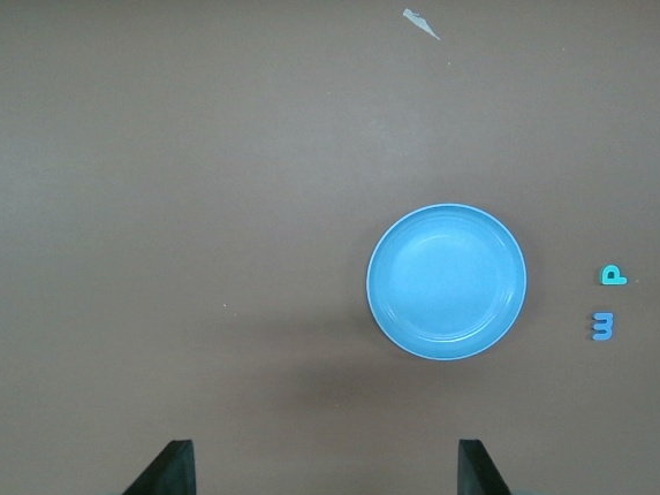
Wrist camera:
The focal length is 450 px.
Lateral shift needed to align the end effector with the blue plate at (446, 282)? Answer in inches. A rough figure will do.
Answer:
5 inches right
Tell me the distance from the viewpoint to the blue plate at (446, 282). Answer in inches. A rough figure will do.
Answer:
22 inches
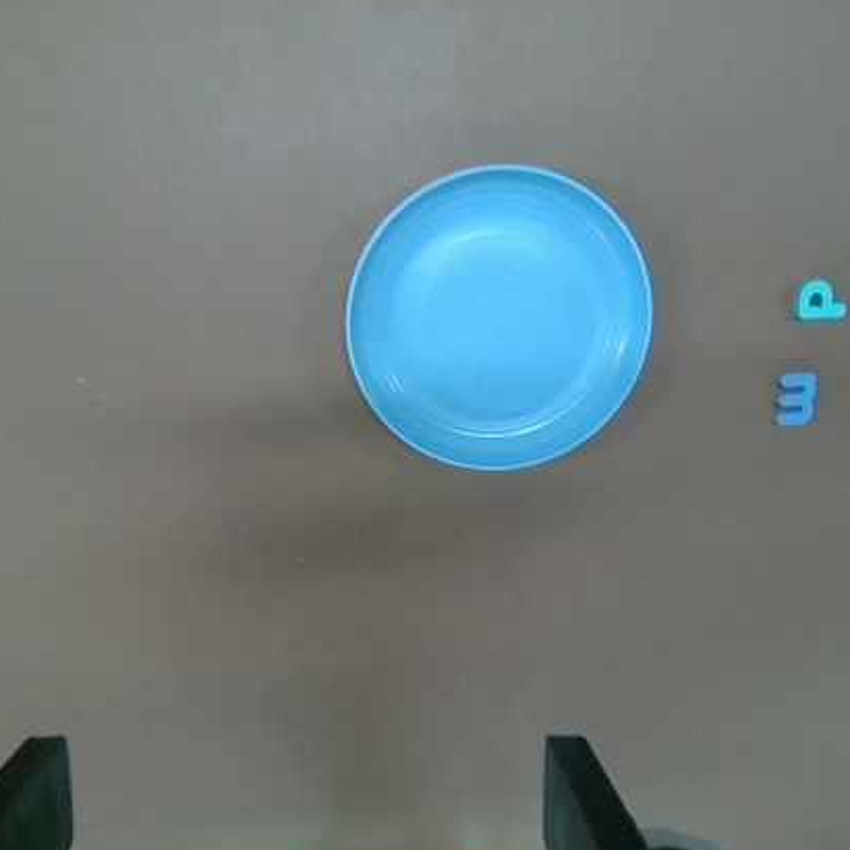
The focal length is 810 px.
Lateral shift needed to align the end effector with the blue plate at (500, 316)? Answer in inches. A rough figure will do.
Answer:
4 inches right
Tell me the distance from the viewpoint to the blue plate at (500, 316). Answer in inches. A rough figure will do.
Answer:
21 inches
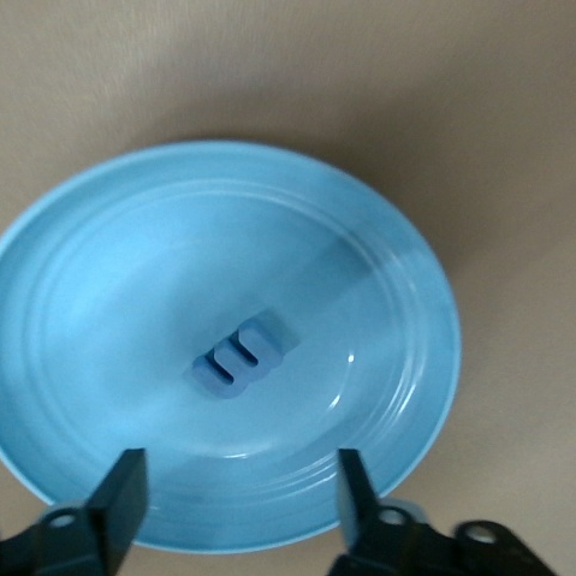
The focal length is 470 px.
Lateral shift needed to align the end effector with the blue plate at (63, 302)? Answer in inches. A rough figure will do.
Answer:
3 inches left
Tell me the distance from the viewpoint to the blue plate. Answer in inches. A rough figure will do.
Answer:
7 inches
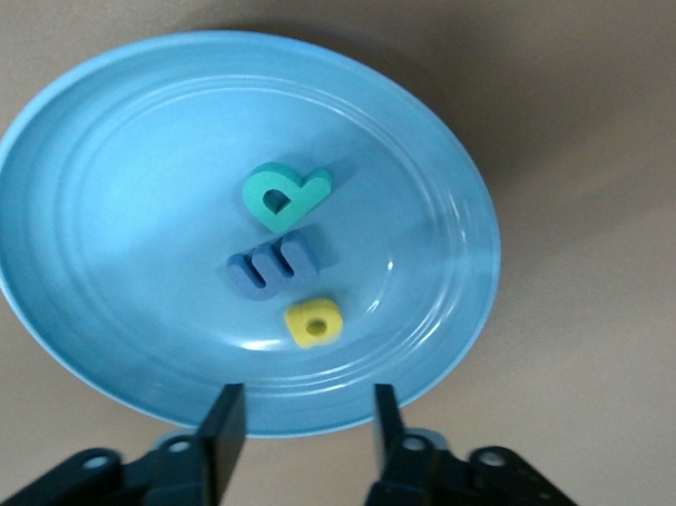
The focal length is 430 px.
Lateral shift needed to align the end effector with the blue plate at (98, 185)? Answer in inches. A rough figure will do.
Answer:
3 inches left
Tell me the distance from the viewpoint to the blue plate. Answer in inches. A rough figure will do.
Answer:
6 inches
